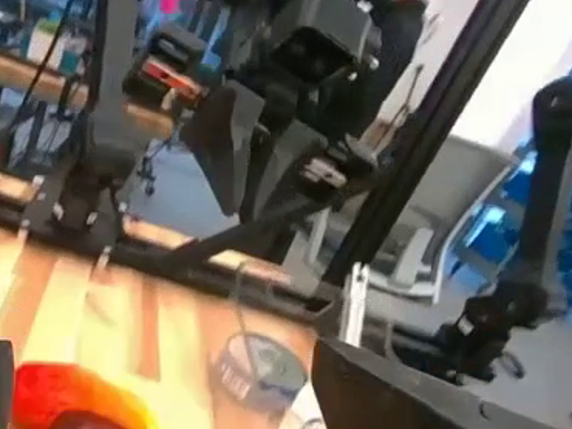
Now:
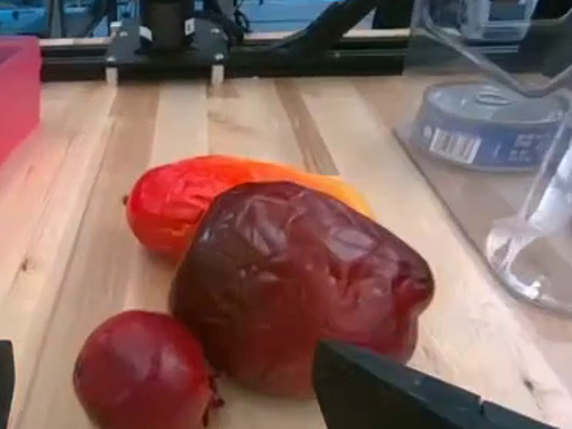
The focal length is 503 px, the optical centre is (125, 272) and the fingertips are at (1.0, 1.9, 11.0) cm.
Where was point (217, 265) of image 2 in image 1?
out of view
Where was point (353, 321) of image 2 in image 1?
out of view
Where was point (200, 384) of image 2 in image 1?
out of view
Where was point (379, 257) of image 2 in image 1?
out of view
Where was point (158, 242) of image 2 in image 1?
[21, 418]
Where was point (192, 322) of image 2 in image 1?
out of view
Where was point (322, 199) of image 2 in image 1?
out of view
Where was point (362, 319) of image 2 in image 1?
out of view
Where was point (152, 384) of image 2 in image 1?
out of view
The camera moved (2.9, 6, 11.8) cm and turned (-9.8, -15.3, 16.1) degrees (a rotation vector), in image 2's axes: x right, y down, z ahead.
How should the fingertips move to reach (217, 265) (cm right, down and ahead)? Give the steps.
Match in image 1: out of view, so can't triangulate
Depth ≈ 17.5 cm
Right of the camera = (x - centre x) · depth / focal length = (217 - 125) · 17.5 / 503 = 3.2 cm
Down from the camera = (y - centre y) · depth / focal length = (265 - 272) · 17.5 / 503 = -0.2 cm
Offset = (right, down, depth) - fingertips = (3.2, -0.2, 17.5) - (1.0, 1.9, 11.0) = (2.2, -2.1, 6.5) cm
Would the fingertips close on that exact spot? no
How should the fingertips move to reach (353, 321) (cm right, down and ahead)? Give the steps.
Match in image 1: out of view, so can't triangulate
Depth ≈ 16.2 cm
Right of the camera = (x - centre x) · depth / focal length = (353 - 125) · 16.2 / 503 = 7.3 cm
Down from the camera = (y - centre y) · depth / focal length = (321 - 272) · 16.2 / 503 = 1.6 cm
Offset = (right, down, depth) - fingertips = (7.3, 1.6, 16.2) - (1.0, 1.9, 11.0) = (6.3, -0.3, 5.2) cm
Would the fingertips close on that exact spot? no
